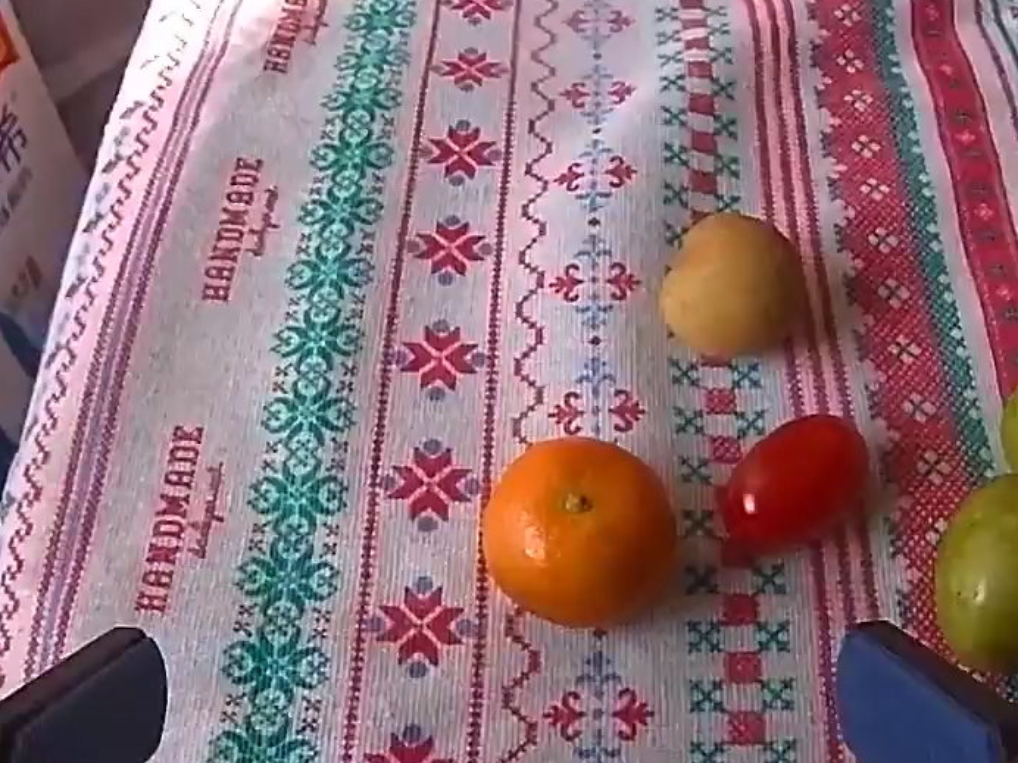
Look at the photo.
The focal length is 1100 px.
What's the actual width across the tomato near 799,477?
2.1 centimetres

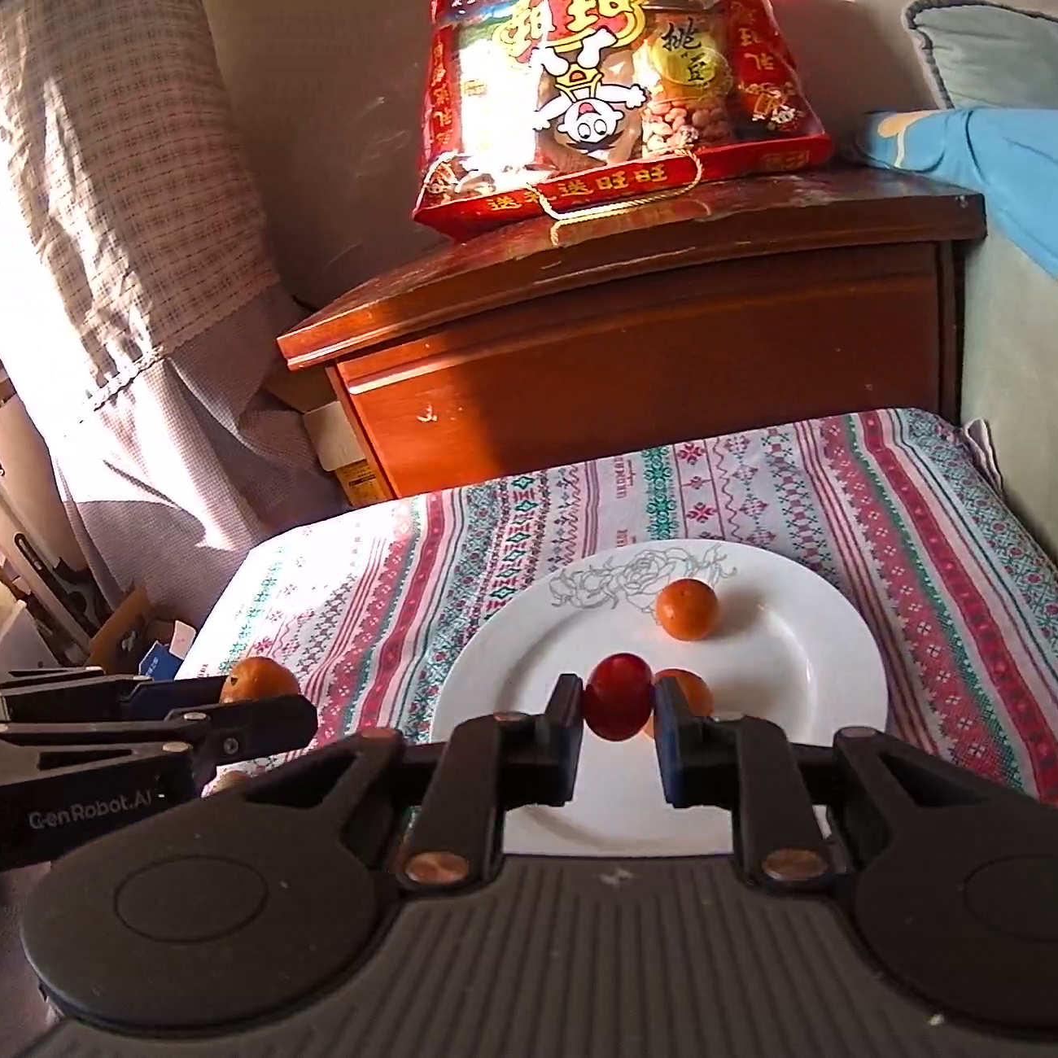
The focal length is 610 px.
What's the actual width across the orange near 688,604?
2.9 centimetres

